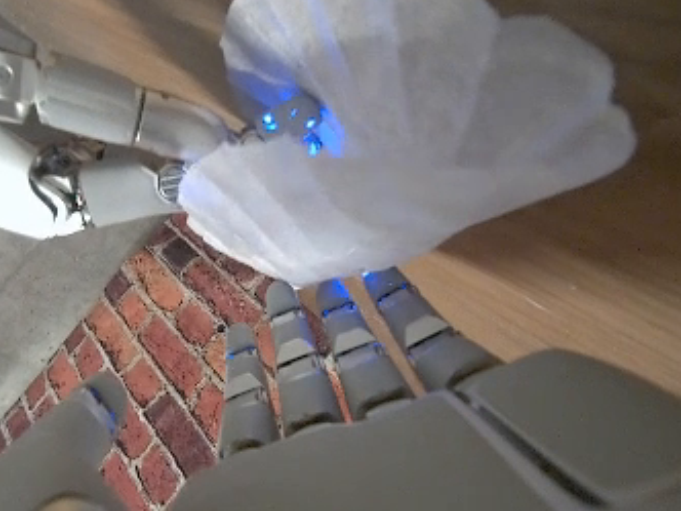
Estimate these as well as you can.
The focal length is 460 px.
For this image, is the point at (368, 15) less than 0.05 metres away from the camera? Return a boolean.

False

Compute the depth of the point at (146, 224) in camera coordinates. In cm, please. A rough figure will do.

98

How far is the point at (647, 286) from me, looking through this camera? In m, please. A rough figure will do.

0.13

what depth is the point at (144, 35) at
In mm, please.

257

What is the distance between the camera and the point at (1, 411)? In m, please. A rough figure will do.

0.88

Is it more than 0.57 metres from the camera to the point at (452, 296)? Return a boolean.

False

